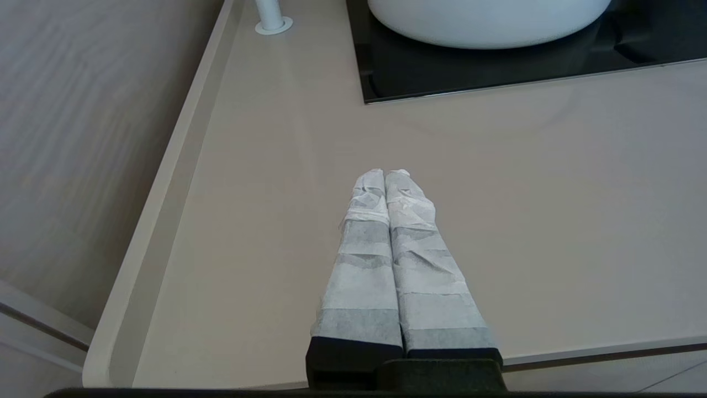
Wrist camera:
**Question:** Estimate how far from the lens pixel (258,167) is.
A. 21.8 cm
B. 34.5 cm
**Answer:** B. 34.5 cm

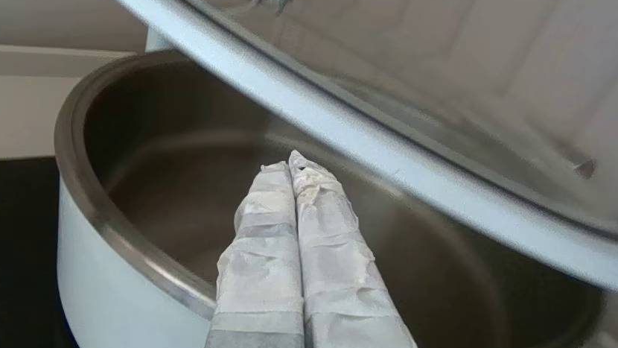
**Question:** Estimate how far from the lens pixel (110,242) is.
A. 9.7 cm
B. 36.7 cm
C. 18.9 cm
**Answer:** C. 18.9 cm

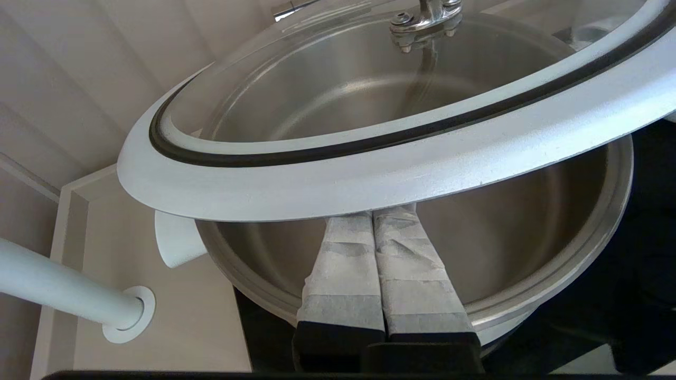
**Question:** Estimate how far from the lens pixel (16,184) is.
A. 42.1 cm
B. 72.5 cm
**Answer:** A. 42.1 cm

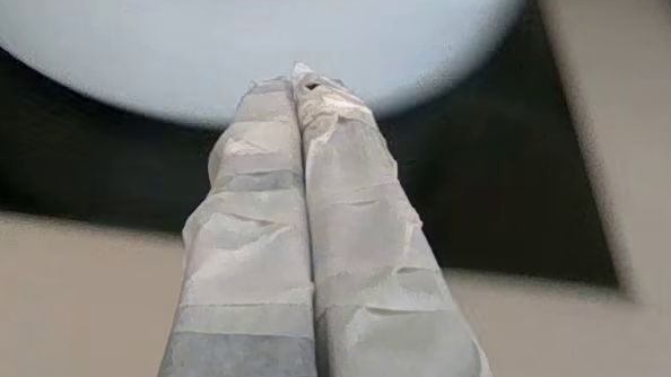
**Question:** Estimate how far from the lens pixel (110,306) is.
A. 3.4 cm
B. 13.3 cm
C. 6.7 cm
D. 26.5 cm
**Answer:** D. 26.5 cm

